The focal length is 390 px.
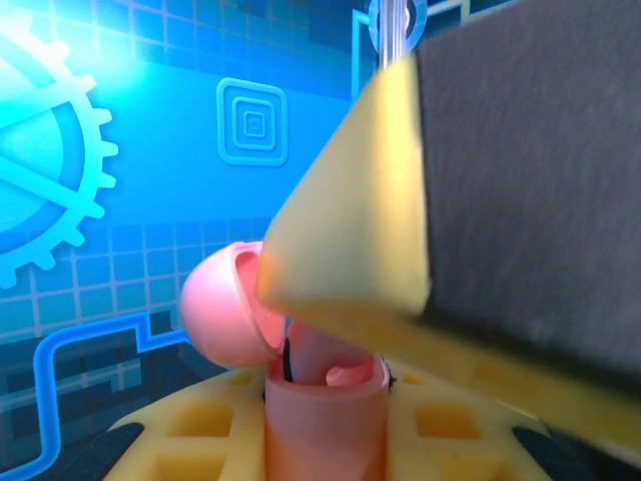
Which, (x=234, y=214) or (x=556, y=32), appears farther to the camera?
(x=234, y=214)

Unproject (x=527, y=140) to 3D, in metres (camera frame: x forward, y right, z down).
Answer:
(0.035, 0.018, -0.009)

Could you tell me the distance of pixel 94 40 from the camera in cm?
41.4

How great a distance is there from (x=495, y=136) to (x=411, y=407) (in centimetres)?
4.7

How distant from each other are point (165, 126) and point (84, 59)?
103 millimetres

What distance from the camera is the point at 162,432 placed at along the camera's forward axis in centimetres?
6.0

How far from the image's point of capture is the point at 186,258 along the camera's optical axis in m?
0.50

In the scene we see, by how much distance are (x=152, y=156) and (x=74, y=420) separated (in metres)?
0.31

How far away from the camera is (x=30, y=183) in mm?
389

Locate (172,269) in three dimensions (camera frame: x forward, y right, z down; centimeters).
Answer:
(49.4, -18.7, 3.7)

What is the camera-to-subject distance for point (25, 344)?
39.7 centimetres

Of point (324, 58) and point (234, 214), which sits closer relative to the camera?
point (234, 214)

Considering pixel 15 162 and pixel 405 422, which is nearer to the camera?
pixel 405 422

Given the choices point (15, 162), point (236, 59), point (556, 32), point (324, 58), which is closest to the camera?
point (556, 32)

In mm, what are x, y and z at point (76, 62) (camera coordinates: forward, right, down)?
(405, -256, -186)

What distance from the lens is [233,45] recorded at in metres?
0.52

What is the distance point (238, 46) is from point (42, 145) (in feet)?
0.90

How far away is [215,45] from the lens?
0.50m

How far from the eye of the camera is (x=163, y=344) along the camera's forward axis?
49.3cm

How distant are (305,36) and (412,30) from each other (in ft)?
0.68

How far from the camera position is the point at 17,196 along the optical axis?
0.38 m

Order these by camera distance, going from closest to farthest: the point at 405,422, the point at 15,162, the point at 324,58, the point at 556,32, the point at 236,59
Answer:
the point at 556,32
the point at 405,422
the point at 15,162
the point at 236,59
the point at 324,58

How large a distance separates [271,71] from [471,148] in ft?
1.90
